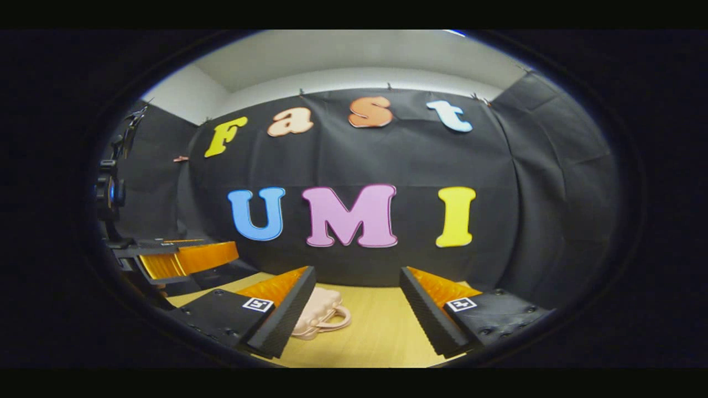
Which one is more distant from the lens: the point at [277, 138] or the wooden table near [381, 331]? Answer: the point at [277, 138]
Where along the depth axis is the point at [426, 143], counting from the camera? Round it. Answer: 22 inches
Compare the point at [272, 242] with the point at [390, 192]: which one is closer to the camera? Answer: the point at [390, 192]
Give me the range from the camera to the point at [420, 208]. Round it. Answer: 24 inches
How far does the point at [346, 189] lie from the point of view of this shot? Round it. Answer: 24 inches
